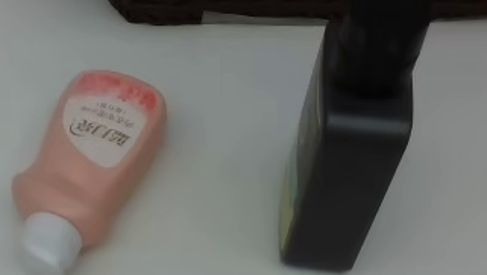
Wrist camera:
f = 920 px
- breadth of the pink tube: 0.048 metres
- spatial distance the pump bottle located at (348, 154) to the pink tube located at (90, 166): 0.124 metres
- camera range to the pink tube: 0.427 metres
